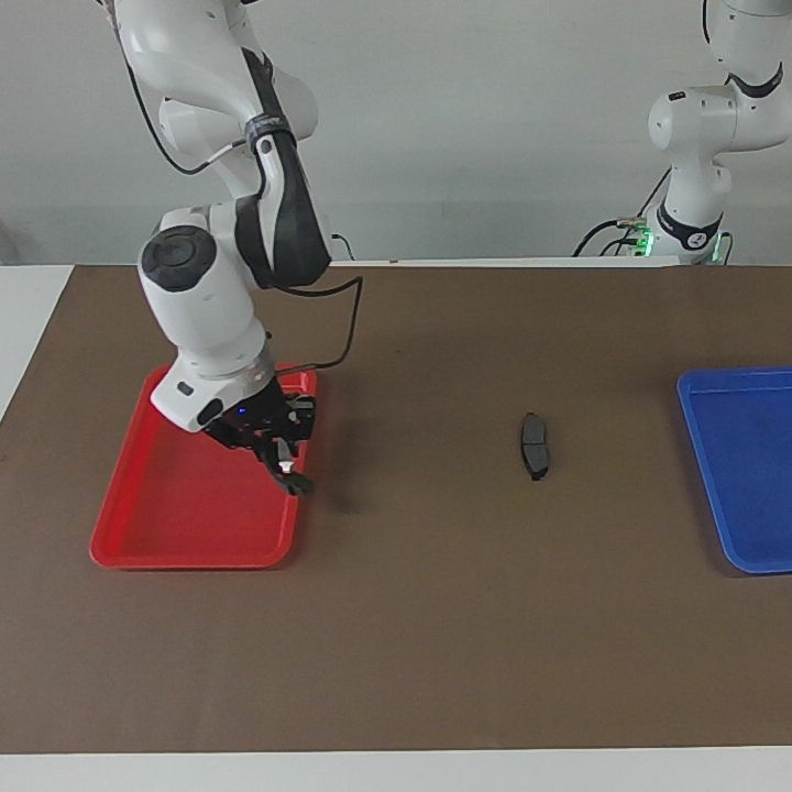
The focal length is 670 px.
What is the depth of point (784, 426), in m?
1.050
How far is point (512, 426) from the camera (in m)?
1.045
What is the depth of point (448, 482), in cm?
98.7
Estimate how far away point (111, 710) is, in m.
0.804
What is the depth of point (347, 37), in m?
1.514
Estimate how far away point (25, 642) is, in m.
0.841
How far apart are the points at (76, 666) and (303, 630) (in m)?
0.274
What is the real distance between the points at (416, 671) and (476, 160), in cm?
135.5
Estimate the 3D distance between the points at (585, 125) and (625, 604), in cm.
127.7
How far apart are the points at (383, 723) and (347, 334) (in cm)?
61.0
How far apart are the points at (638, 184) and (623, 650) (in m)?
1.387
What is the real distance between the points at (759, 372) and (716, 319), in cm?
13.8
